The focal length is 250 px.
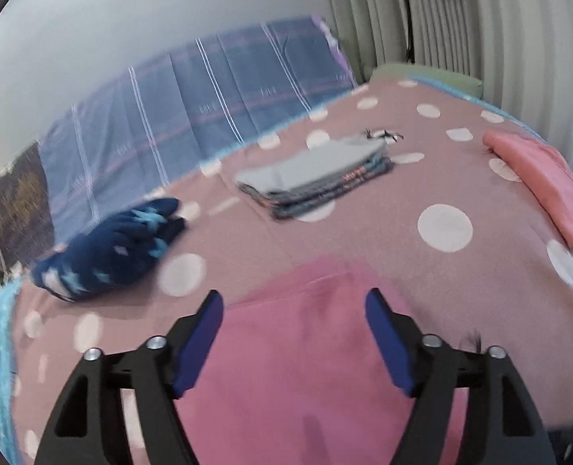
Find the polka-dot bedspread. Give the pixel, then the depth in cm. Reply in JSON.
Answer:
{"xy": [479, 193], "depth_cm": 26.1}

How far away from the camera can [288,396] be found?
172 mm

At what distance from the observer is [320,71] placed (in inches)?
36.34

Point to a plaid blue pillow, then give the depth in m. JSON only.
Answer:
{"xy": [187, 110], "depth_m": 0.787}

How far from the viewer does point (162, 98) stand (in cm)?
75.5

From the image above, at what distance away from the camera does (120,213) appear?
31.0 centimetres

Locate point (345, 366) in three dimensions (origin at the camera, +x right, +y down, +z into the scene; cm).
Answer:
(4.8, 11.3, 18.0)

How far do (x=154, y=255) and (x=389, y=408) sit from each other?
0.344 metres

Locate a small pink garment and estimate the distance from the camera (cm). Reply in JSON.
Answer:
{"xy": [311, 353], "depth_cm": 19.6}

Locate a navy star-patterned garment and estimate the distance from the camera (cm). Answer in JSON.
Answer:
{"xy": [107, 253], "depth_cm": 25.1}

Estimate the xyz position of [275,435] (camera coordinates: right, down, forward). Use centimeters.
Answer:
(-1.1, 16.3, 14.8)

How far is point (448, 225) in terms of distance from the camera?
0.248m

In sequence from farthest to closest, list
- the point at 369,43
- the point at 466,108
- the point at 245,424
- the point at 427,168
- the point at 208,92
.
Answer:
1. the point at 369,43
2. the point at 208,92
3. the point at 466,108
4. the point at 427,168
5. the point at 245,424

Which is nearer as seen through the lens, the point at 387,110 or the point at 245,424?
the point at 245,424

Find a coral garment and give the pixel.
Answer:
(547,185)

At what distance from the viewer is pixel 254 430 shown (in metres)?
0.154

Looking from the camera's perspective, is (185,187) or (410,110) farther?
(185,187)

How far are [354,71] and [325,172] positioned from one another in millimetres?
1062

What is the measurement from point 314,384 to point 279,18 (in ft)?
4.366

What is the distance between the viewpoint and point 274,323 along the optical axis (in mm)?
227

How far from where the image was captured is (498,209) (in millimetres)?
232

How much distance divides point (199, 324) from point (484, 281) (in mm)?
259
